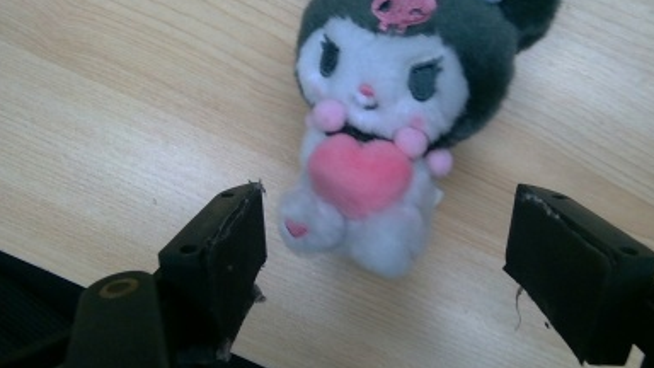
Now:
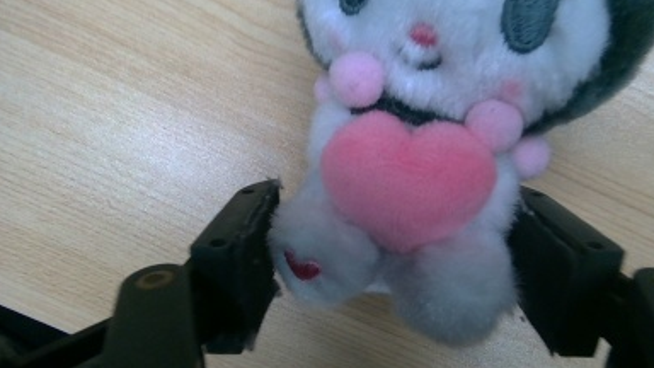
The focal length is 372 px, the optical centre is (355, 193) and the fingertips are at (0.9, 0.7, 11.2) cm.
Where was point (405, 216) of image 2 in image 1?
[355, 195]
